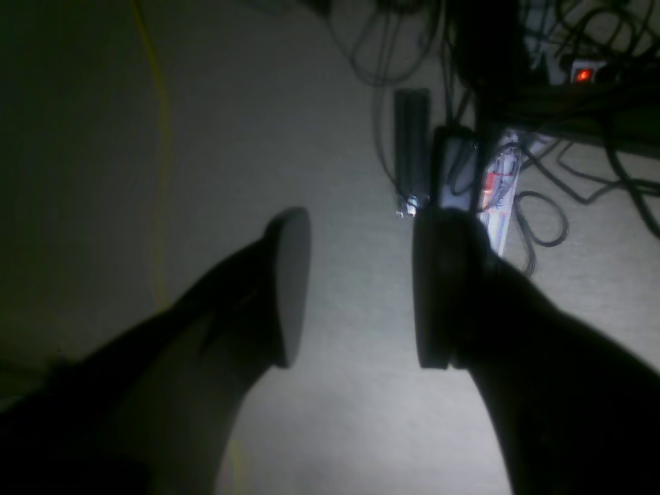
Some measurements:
the surface at (188, 82) distance to camera (millimeters) = 377
real distance the surface at (172, 28) to the surface at (84, 190) (millimeters) = 202
the surface at (172, 28) depth (millimeters) = 361
lens-to-surface at (326, 123) distance (millimeters) = 373
depth separation the surface at (84, 190) to the surface at (15, 347) (millimeters) = 107
